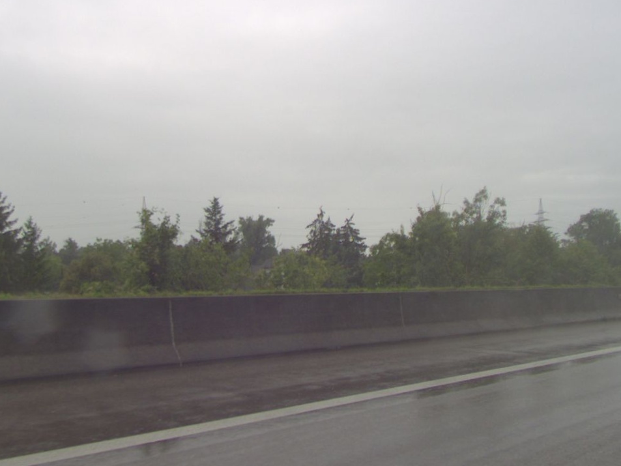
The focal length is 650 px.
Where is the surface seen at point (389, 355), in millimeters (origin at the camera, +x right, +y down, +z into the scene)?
(1509, 2284, 12703)

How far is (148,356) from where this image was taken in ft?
33.4

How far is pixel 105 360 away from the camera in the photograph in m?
9.67

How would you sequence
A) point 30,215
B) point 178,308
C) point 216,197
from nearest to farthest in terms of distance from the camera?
point 178,308 < point 30,215 < point 216,197

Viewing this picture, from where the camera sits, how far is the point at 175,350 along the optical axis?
1065 centimetres

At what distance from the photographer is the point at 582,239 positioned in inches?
1489

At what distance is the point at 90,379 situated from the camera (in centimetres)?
916

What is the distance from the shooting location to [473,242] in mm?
30619

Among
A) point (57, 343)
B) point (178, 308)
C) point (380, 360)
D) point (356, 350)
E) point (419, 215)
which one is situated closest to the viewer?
point (57, 343)

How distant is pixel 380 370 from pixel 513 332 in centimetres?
873

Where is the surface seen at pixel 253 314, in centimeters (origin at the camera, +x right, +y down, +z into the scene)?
(-109, 149, 1220)

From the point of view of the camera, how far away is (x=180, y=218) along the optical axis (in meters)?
17.7

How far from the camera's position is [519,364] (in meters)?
11.5

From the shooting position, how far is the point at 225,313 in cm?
1175

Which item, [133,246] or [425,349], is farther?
[133,246]

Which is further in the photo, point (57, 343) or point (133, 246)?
point (133, 246)

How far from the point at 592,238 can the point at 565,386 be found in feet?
101

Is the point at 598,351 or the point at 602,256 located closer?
the point at 598,351

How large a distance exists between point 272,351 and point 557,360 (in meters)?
5.12

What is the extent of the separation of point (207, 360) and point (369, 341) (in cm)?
446

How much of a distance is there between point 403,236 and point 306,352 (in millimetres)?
22204

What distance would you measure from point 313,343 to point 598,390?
18.4 ft

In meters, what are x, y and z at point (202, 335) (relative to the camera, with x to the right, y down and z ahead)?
(-1.91, 1.75, 11.21)
